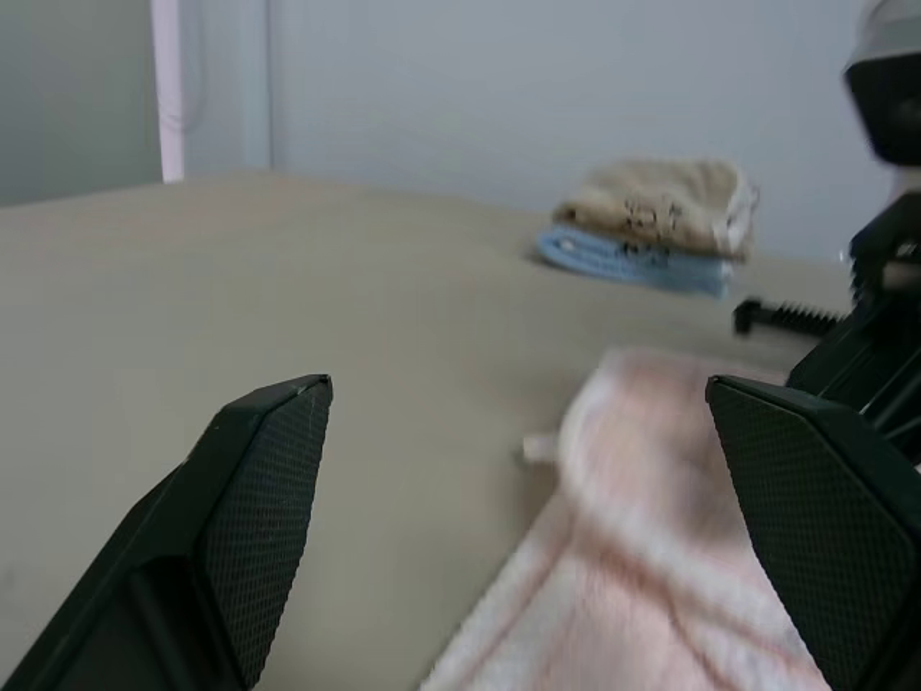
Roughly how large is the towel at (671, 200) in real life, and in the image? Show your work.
True size ~ 13.3 cm
Edge pixels: (583, 184), (753, 215)
Apparent size = sqrt((753 - 583)**2 + (215 - 184)**2) = 173 px
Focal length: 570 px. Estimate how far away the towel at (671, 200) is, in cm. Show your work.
Distance from the camera = focal length * true size / apparent size = 570 * 13.3 / 173 = 43.8 cm
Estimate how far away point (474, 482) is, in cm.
20.4
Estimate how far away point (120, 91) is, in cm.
76.7
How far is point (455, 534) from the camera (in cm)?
18.1
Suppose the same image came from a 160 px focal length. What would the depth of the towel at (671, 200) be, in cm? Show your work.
Distance from the camera = focal length * true size / apparent size = 160 * 13.3 / 173 = 12.3 cm
